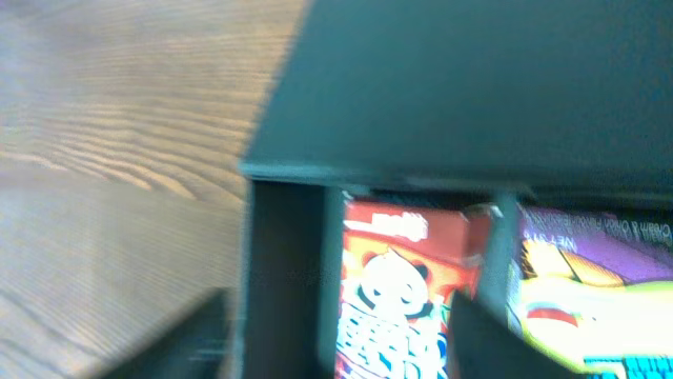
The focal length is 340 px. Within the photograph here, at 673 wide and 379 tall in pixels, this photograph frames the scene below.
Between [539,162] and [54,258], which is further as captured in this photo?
[54,258]

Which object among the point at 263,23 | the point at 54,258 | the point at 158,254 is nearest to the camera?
the point at 263,23

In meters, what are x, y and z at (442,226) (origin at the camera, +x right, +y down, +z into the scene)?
(0.048, 0.017, 0.150)

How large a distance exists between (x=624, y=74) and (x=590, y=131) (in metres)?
0.02

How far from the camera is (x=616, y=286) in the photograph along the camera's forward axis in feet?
0.42

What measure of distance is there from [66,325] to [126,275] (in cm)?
13.8

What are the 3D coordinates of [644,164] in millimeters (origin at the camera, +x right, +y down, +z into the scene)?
(86, -6, 93)

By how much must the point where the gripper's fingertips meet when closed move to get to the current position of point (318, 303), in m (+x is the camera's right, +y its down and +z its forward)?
(-0.010, 0.041, 0.130)

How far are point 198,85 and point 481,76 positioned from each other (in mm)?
246

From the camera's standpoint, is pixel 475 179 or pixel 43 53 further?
pixel 43 53

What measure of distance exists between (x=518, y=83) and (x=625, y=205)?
59mm

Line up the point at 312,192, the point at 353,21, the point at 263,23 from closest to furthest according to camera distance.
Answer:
1. the point at 353,21
2. the point at 312,192
3. the point at 263,23

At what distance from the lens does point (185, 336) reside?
65 millimetres

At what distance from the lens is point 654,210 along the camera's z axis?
0.12m

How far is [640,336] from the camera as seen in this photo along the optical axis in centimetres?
12.4

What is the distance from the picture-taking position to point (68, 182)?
39.8 centimetres

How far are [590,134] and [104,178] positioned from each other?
0.41 meters

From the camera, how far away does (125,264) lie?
0.34 meters

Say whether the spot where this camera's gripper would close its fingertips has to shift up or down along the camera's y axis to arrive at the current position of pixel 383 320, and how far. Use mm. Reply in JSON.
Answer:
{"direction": "down", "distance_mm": 28}

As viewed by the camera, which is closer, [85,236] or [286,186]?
[286,186]

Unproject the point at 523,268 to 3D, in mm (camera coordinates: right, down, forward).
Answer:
(79, 34, 142)

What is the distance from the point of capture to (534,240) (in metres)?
0.14

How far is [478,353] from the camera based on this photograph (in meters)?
0.07

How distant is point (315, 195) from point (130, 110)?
24.7 centimetres

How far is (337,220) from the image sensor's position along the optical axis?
0.22 metres

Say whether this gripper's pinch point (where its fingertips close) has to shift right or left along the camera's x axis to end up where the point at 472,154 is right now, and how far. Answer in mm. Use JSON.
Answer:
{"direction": "right", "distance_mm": 47}

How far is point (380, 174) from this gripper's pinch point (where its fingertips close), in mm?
55
